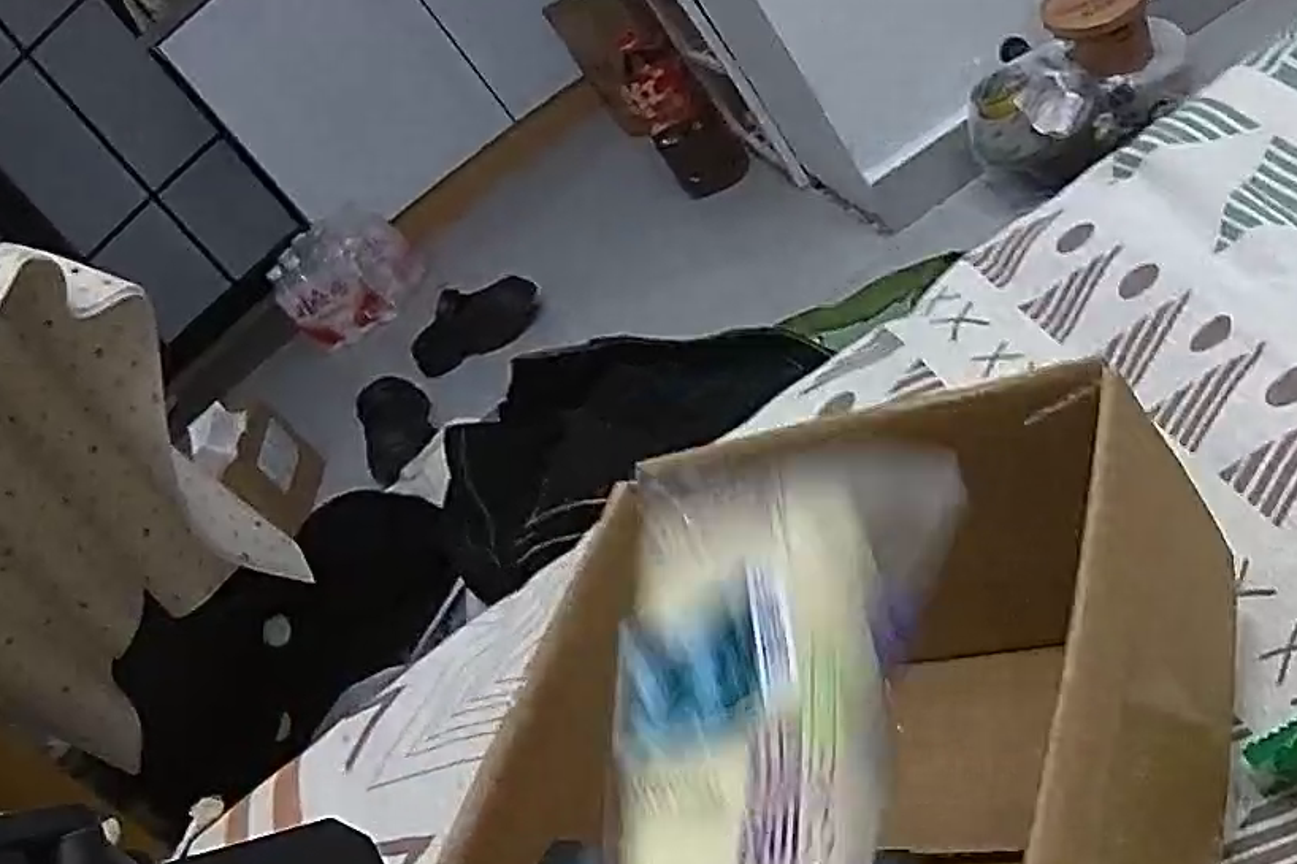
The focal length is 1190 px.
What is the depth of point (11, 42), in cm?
231.3
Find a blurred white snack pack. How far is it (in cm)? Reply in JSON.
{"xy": [758, 744], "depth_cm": 14.0}
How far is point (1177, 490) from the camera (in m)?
0.27
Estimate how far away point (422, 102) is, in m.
2.31
